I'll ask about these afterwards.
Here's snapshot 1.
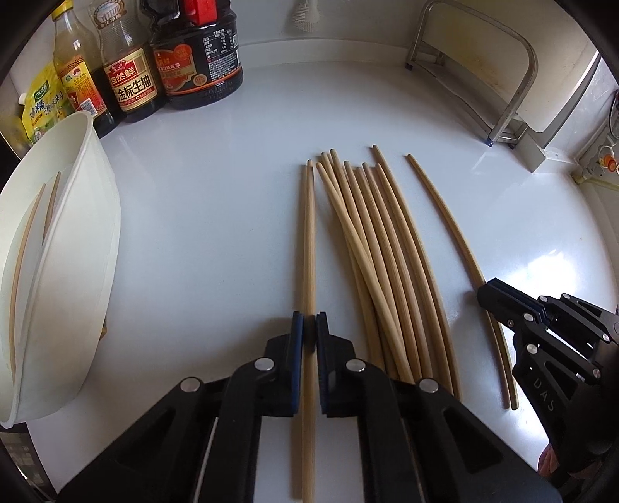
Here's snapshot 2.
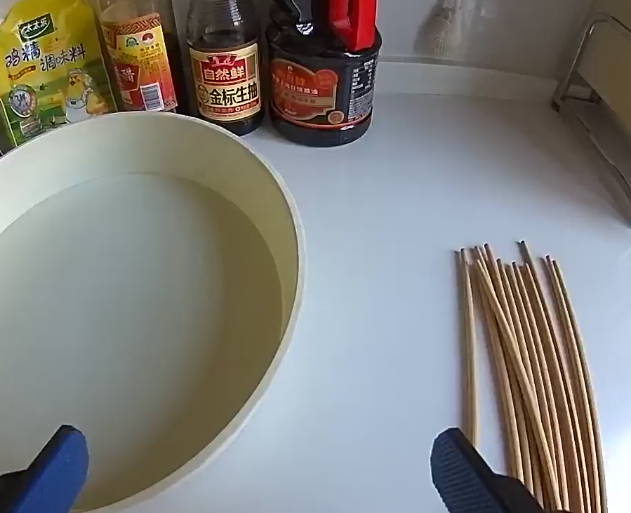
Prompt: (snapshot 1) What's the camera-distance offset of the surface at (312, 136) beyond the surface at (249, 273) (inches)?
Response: 1.9

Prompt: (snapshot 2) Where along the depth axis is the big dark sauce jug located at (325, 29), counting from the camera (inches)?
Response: 12.5

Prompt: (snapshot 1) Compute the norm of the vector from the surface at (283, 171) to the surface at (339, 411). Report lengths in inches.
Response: 6.3

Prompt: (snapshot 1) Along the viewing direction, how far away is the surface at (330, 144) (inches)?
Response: 7.3

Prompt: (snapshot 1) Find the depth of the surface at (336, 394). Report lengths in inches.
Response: 2.6

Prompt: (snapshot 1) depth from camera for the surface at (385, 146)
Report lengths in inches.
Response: 7.5

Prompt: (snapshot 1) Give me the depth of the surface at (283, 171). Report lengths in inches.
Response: 6.8

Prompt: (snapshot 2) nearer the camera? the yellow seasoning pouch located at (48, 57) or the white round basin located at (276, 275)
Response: white round basin

